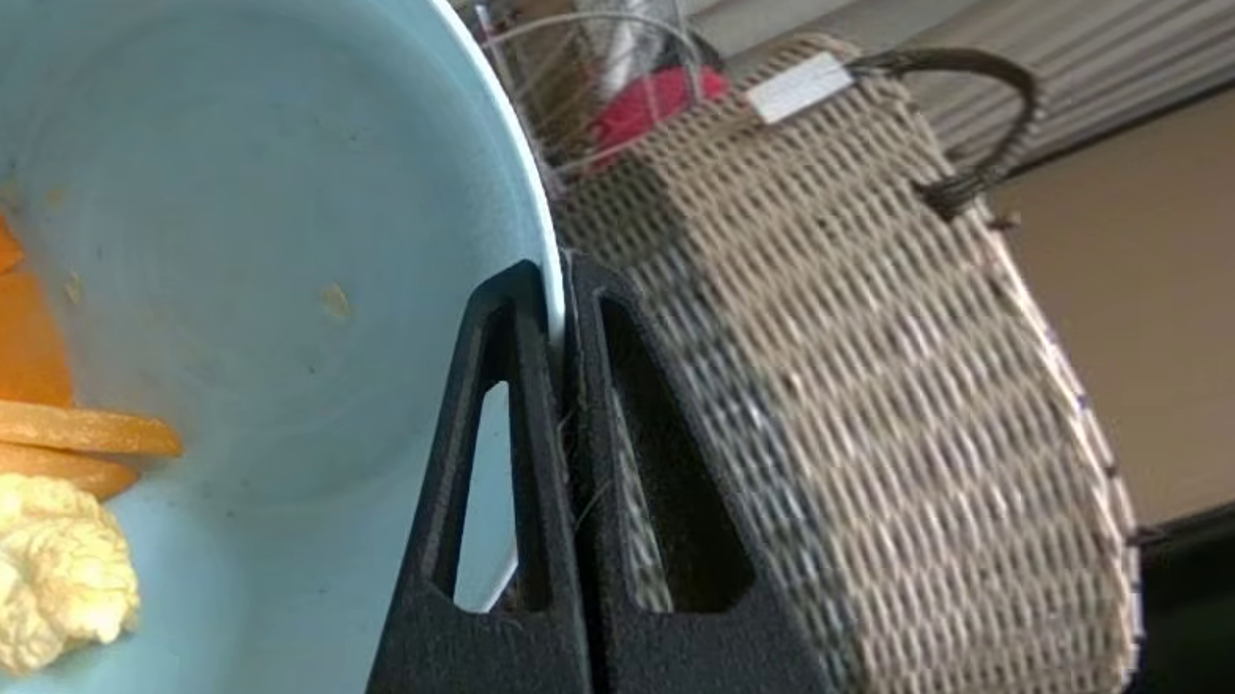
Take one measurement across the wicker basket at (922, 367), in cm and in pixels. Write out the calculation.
Real size ~ 35.1 cm
Edges: (776, 125), (1118, 691)
Size in pixels = sqrt((1118 - 776)**2 + (691 - 125)**2) = 661 px
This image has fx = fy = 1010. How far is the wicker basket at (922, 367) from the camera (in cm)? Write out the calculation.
Depth = focal length * real size / size in pixels = 1010 * 35.1 / 661 = 53.6 cm
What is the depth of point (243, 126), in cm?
16.9
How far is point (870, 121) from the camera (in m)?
0.55
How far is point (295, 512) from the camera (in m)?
0.18
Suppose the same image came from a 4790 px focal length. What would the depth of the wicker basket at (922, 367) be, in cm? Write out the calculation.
Depth = focal length * real size / size in pixels = 4790 * 35.1 / 661 = 254.4 cm
